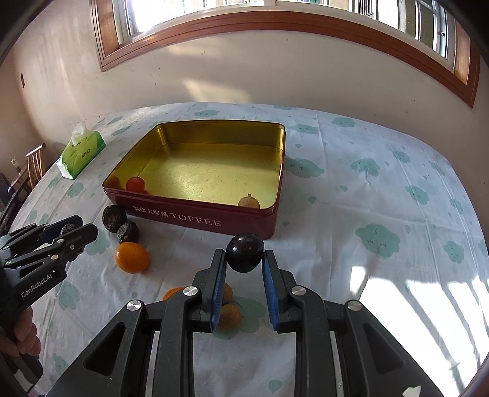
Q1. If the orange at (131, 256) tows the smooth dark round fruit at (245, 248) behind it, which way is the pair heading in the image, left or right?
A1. left

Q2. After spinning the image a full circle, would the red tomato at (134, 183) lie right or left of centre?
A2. left

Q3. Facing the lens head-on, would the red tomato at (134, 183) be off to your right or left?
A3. right

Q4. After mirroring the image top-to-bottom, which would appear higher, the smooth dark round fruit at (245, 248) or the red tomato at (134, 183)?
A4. the smooth dark round fruit

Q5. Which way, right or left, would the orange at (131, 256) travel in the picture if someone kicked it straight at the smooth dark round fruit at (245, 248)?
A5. right

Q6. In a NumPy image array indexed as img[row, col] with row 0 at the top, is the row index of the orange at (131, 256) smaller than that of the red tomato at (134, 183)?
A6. no

